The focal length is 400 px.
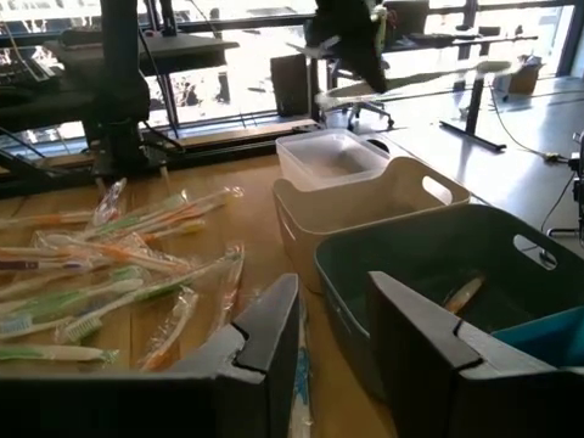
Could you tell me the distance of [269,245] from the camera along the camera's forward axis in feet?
1.62

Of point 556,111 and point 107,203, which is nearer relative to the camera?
point 107,203

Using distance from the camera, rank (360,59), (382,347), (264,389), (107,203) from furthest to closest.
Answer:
1. (107,203)
2. (360,59)
3. (382,347)
4. (264,389)

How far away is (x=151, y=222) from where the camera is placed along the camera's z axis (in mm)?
543

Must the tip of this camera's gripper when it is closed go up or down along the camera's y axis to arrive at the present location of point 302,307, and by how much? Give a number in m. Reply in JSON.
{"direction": "down", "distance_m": 0.068}

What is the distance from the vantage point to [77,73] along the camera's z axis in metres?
1.09

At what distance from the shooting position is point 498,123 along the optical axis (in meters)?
3.43

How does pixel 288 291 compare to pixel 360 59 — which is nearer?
pixel 288 291

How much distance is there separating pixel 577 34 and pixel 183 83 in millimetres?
4483

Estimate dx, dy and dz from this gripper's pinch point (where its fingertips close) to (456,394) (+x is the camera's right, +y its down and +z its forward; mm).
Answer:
(11, 8, -51)

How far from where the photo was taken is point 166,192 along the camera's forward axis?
637 mm

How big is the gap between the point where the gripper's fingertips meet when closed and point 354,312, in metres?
0.28

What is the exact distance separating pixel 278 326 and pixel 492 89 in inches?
182.27

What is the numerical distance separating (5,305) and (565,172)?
9.881ft

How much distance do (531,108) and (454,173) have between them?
1830 mm

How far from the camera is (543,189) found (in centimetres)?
235.8

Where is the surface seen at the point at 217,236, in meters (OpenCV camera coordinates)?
(-0.097, 0.023, 0.517)

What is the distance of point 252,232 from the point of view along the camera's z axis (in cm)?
52.2

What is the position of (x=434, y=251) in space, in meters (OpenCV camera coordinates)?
(0.149, 0.034, 0.407)

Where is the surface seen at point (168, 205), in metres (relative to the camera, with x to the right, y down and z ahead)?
(-0.179, -0.020, 0.577)

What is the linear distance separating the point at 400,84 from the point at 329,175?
218mm

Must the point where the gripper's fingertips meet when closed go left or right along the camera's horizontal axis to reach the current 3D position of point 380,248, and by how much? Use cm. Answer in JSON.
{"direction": "right", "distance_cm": 7.3}

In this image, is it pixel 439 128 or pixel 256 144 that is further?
pixel 439 128

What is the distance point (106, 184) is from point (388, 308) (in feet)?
2.23

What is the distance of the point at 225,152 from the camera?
2.437 ft

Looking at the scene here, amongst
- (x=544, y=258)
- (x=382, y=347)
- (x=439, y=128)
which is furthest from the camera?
(x=439, y=128)

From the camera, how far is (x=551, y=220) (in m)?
2.05
